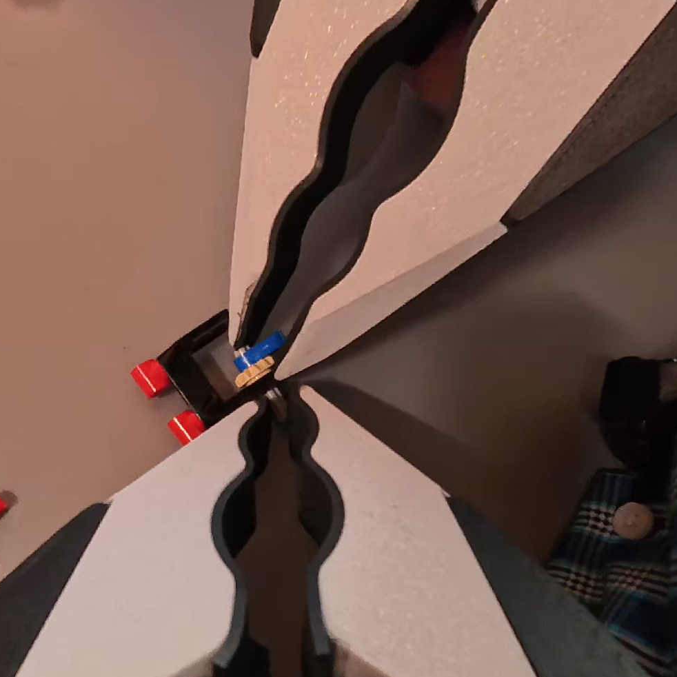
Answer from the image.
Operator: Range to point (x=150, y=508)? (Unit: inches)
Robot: Roughly 3.4 inches.
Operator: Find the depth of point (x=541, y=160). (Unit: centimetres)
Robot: Roughly 11.8 centimetres.
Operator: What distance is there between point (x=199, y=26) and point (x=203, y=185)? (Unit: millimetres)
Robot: Roughly 55 millimetres.
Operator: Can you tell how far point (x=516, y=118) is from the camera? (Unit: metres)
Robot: Roughly 0.118 metres.
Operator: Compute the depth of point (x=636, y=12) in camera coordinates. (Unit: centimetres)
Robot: Roughly 11.2 centimetres.
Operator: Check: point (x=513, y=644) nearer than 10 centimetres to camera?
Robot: Yes.
